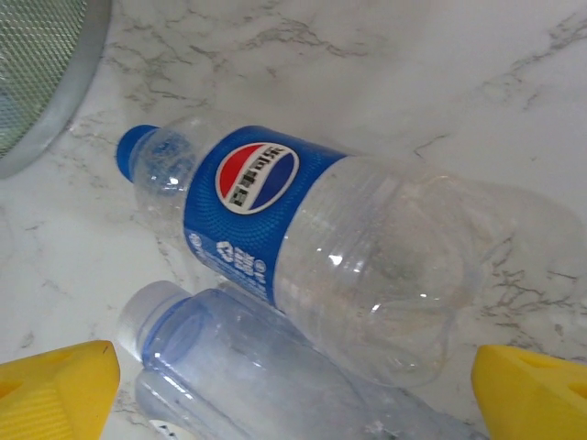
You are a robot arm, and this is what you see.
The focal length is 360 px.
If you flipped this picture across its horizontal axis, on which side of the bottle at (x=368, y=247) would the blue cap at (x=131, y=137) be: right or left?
left
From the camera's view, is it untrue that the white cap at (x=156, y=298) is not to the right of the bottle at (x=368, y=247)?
no
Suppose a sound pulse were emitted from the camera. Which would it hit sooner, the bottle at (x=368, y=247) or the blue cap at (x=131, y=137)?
the bottle
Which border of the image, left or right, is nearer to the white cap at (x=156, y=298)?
left
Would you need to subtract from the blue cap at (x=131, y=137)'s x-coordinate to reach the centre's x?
no
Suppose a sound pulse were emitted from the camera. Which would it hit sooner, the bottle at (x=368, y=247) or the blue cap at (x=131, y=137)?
the bottle
